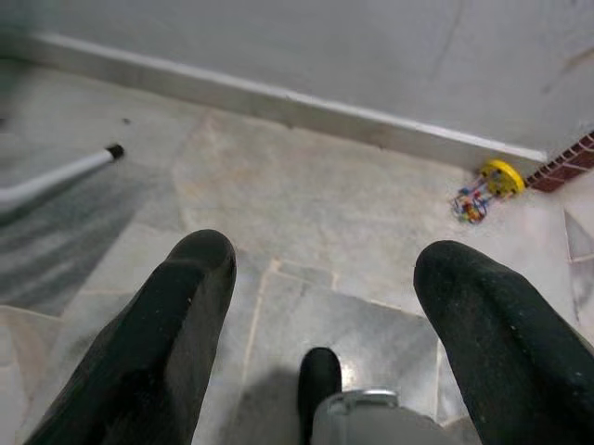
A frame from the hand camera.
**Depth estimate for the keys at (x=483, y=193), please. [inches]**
30.9 inches.

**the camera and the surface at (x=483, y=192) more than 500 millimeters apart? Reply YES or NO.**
YES.

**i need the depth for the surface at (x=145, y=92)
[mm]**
860 millimeters.

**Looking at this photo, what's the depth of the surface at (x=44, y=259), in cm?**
69.8 centimeters.

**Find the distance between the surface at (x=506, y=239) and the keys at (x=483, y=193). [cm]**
10.5 centimeters.

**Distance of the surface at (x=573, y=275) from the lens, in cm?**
73.8 centimeters.

